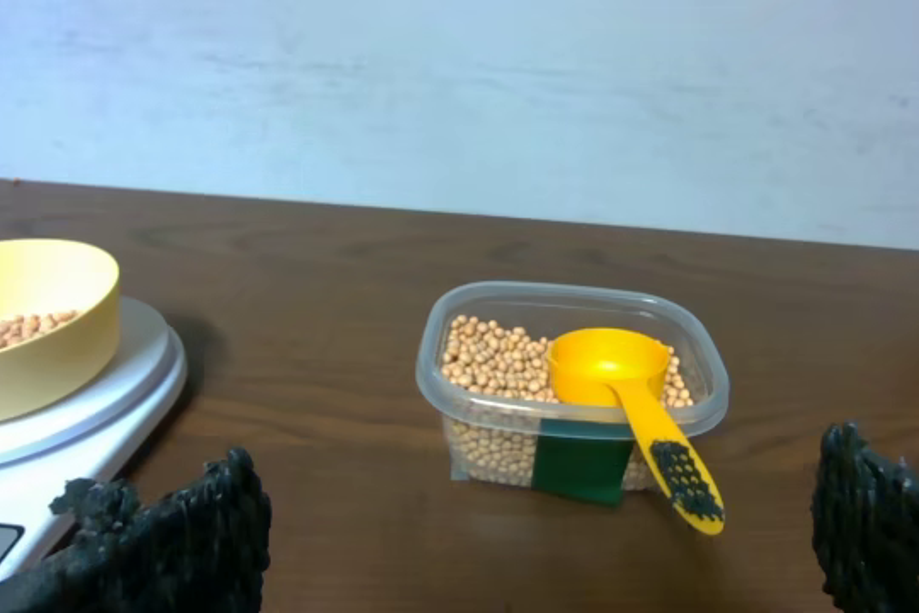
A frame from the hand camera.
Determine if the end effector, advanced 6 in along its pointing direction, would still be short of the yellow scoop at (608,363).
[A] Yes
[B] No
A
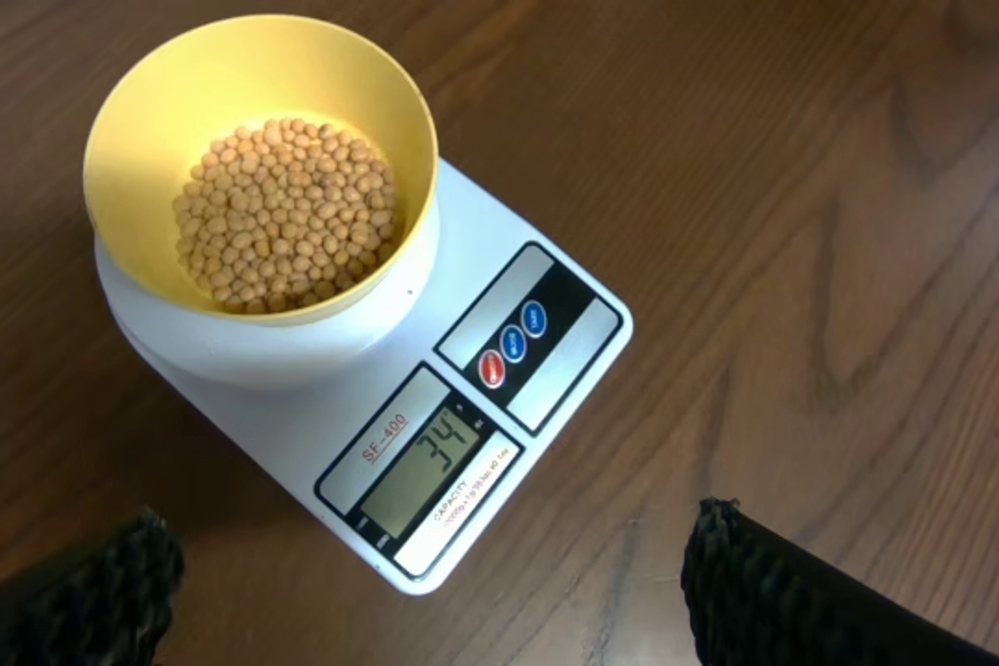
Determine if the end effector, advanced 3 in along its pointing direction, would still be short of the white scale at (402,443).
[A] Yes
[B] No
A
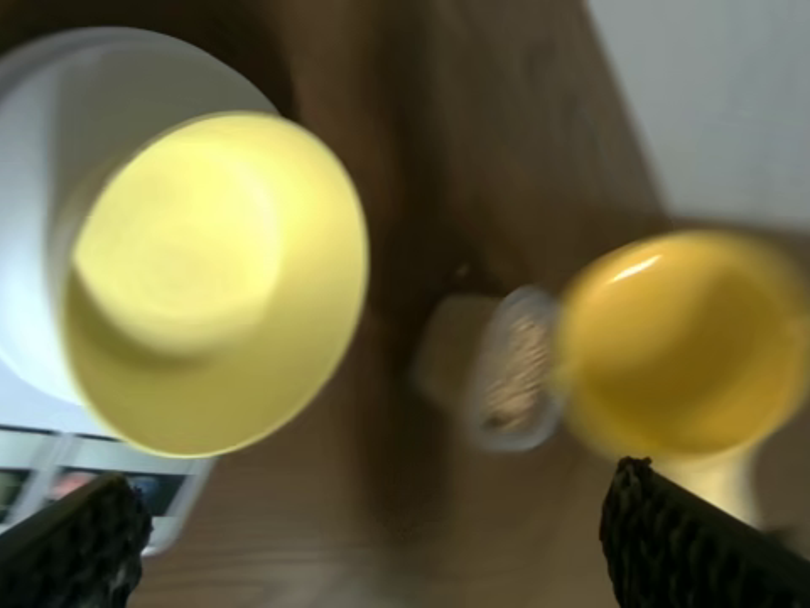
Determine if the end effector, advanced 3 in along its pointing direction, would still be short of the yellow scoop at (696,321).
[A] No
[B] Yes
B
